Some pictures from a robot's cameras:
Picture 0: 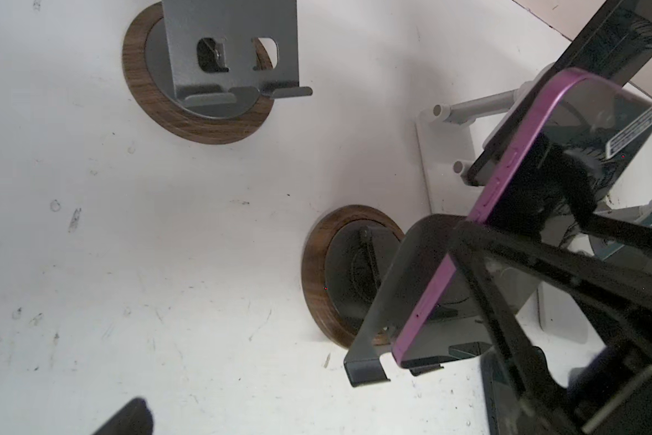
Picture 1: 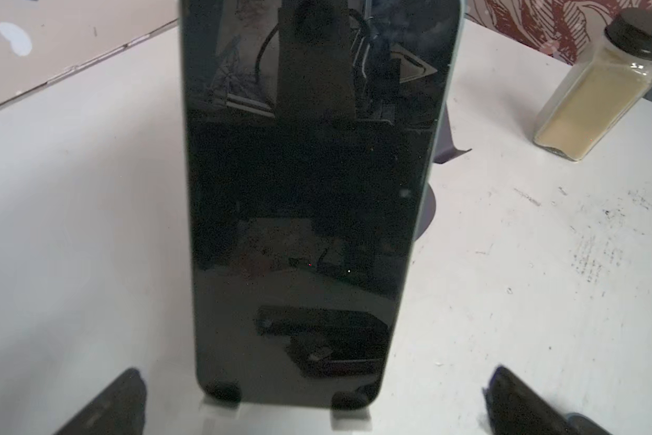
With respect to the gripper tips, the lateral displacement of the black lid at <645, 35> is 0.220 metres right.
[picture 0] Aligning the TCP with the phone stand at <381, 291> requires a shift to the right.
